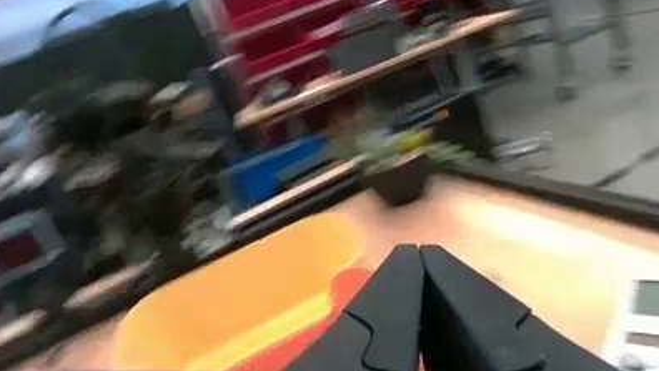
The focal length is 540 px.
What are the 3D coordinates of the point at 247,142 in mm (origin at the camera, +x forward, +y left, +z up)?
(3288, 488, 262)

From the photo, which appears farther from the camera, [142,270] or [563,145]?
[563,145]

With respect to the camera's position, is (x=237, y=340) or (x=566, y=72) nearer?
(x=237, y=340)

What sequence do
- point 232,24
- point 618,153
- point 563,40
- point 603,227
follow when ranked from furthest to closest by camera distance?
point 232,24 → point 563,40 → point 618,153 → point 603,227

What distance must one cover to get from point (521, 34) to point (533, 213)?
3984 mm

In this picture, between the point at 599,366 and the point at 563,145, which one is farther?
the point at 563,145

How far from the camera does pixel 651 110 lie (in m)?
2.736

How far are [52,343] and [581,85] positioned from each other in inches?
145.63

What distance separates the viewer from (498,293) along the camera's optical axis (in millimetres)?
80

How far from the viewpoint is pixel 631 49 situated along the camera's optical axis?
3.933 meters

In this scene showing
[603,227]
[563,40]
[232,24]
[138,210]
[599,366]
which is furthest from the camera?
[232,24]

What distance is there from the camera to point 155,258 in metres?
0.726

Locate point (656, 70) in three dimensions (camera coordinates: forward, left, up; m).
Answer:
(3.280, -2.103, 0.737)

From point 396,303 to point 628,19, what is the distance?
18.609ft

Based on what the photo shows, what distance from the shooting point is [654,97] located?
9.463 feet

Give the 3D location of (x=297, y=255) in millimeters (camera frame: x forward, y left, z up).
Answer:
(520, 30, -66)

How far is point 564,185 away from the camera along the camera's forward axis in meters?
0.518

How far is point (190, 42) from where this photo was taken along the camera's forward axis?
3.505 m

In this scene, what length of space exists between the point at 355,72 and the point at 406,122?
62.9 centimetres

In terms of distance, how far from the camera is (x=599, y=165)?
2.396 meters

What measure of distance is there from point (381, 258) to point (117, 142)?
292 millimetres

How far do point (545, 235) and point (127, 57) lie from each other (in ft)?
11.034

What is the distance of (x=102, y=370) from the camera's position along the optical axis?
580 millimetres
